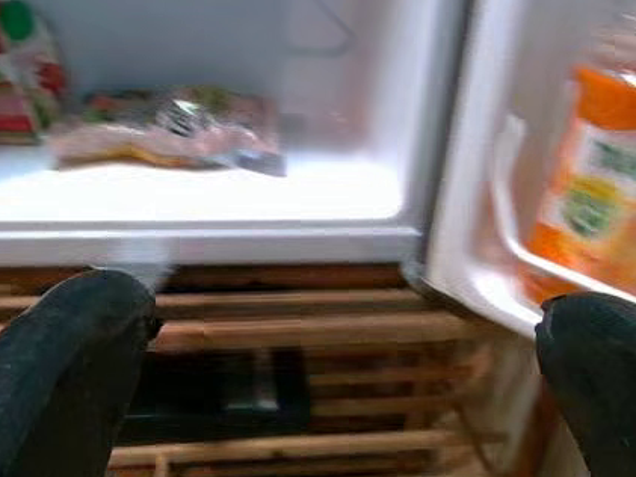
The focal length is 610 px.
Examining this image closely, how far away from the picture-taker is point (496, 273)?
28.1 cm

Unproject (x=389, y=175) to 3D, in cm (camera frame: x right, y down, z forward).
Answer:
(4.7, -4.2, 41.4)

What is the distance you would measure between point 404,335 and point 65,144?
0.28 m

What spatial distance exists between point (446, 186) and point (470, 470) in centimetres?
33.0

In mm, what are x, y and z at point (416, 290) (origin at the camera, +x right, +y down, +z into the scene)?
(64, 34, 403)

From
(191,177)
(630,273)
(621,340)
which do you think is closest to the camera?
(621,340)

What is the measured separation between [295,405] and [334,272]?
0.17m

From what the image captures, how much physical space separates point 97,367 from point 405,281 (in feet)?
1.19

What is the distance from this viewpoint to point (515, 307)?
0.865 feet

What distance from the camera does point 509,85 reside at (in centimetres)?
25.0

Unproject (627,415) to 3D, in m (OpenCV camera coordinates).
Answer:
(0.040, 0.023, 0.079)

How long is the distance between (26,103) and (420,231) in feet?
1.07

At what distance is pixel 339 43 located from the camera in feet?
1.75

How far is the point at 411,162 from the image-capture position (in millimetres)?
386

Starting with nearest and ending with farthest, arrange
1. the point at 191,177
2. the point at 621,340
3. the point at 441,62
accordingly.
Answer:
1. the point at 621,340
2. the point at 441,62
3. the point at 191,177

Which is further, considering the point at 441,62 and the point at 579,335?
the point at 441,62

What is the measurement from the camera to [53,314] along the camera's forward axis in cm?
7.4

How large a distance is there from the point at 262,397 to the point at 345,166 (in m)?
0.22

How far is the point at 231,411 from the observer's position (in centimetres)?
52.2

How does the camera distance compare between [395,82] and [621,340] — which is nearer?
[621,340]

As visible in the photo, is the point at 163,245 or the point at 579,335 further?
the point at 163,245

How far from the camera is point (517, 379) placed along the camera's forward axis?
483mm

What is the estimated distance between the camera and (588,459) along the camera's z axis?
9.1 cm
